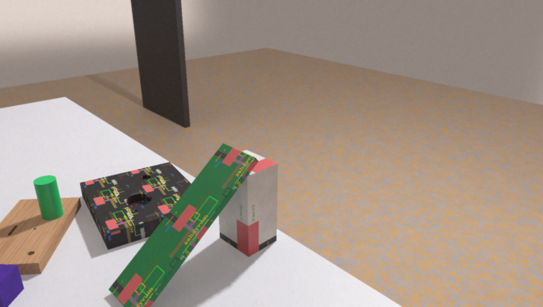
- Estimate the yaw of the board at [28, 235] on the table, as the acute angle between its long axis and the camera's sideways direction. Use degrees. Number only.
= 84
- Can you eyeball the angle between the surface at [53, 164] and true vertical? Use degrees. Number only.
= 90
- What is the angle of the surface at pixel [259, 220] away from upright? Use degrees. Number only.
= 0
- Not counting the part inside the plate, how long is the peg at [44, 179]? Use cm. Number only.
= 6.2
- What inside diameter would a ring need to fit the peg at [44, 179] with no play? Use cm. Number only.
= 3.1
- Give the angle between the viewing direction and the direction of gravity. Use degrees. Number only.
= 66
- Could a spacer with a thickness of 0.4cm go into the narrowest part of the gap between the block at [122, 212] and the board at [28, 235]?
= Yep.
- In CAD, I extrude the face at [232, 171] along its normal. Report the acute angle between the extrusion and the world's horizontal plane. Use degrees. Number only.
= 53
